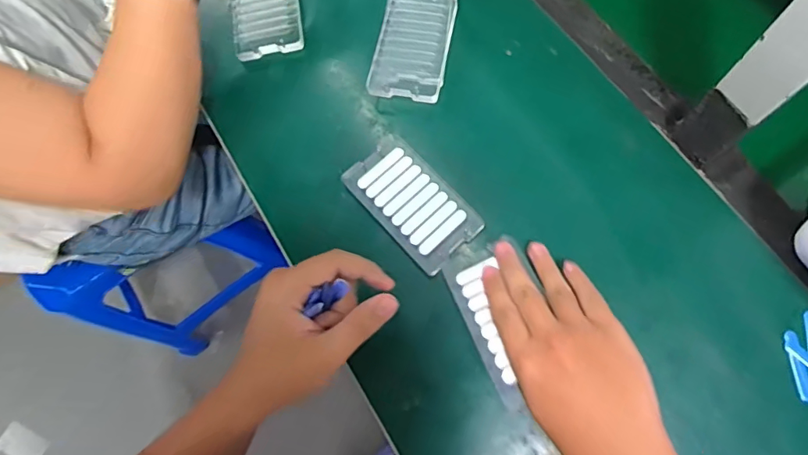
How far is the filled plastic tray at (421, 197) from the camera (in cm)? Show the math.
Edges: (369, 155), (456, 249)
Actual size: about 11.4 cm
Size in the image = sqrt((456 - 369)^2 + (249 - 155)^2) = 128 px
Focal length: about 480 px
Distance = focal length * actual size / size in the image = 480 * 11.4 / 128 = 42.8 cm
